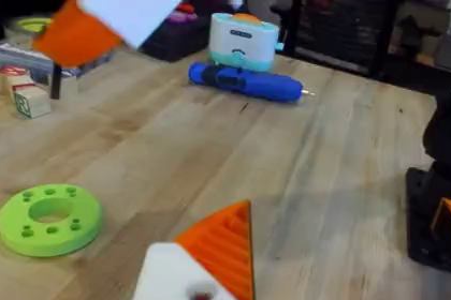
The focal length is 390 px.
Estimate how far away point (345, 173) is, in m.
0.55
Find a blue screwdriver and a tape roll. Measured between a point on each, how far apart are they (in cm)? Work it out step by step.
Blue screwdriver: at (270, 86), depth ≈ 68.3 cm
Tape roll: at (24, 28), depth ≈ 62.4 cm
Difference in the image plane ≈ 40.2 cm
Depth difference = 68.3 − 62.4 = 5.9 cm
Straight-line distance = √(difference in the image plane² + depth difference²) = √(40.2² + 5.9²) = 40.6 cm
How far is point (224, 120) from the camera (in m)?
0.62
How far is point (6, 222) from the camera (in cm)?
34.9
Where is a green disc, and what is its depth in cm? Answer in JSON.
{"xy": [49, 215], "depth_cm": 38.4}
